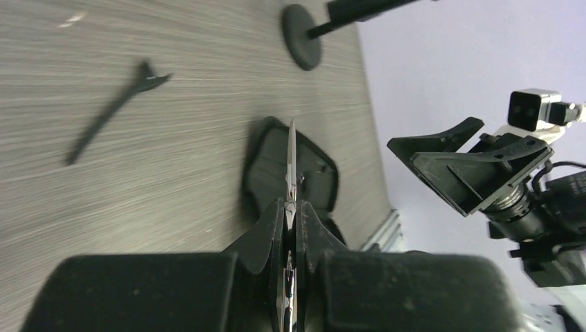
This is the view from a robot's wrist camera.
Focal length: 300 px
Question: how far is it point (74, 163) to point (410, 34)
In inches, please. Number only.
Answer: 30.1

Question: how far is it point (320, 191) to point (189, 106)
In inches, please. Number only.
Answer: 10.2

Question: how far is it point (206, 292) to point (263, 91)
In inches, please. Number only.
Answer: 15.8

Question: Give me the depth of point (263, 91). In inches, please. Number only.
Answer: 16.4

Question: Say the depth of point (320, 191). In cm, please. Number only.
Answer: 49.2

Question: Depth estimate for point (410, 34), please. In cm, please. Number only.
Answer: 74.0

